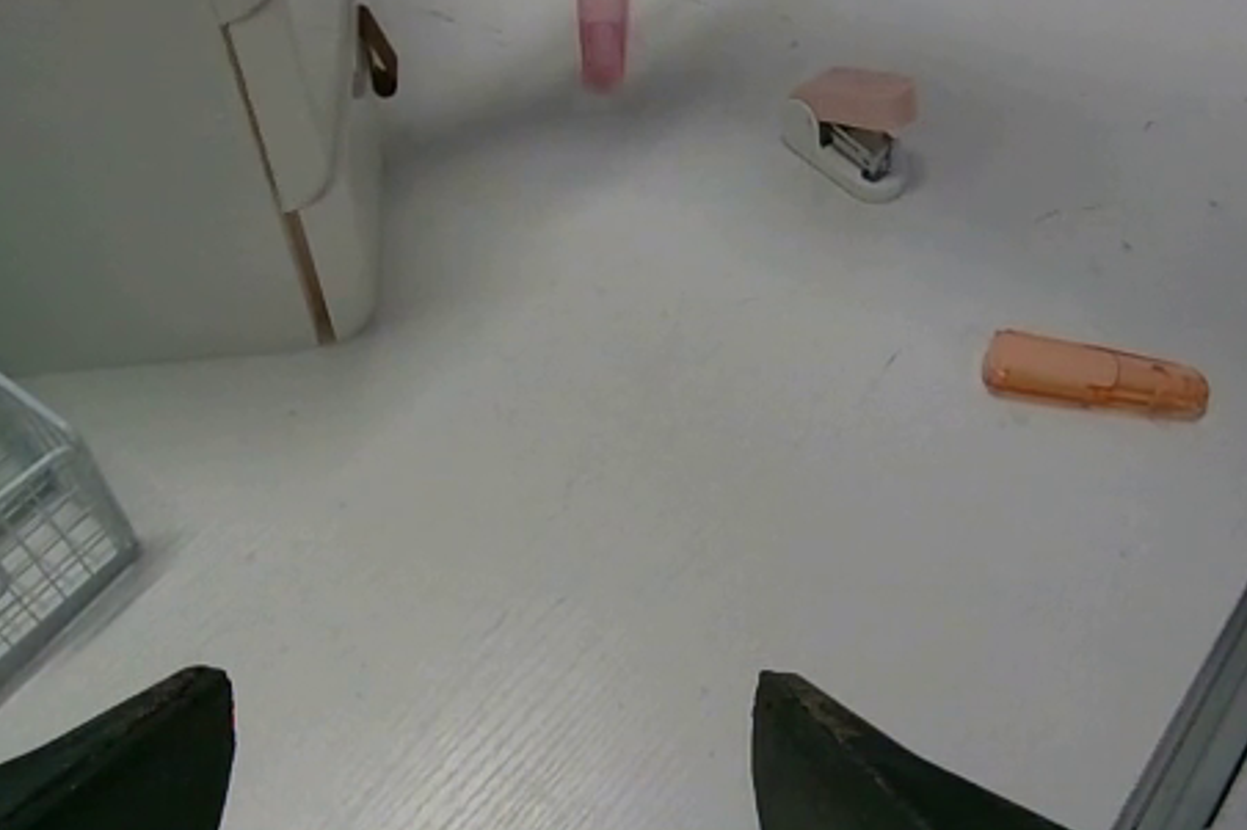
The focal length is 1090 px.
(1) Ignore everything else; how wide is the small pink stapler at (842,119)? In m, please. No need to be exact.
Solution: 0.05
